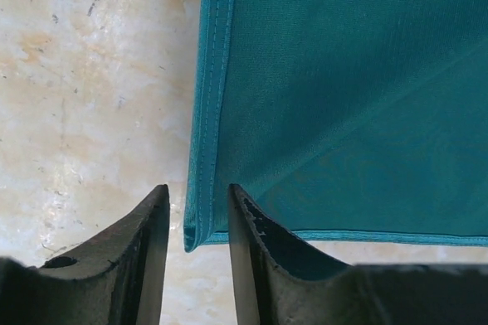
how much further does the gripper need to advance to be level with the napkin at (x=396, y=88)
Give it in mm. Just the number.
37
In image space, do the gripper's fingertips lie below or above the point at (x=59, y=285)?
above
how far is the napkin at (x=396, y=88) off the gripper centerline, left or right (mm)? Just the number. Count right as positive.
86
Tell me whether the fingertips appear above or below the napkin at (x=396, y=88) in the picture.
below
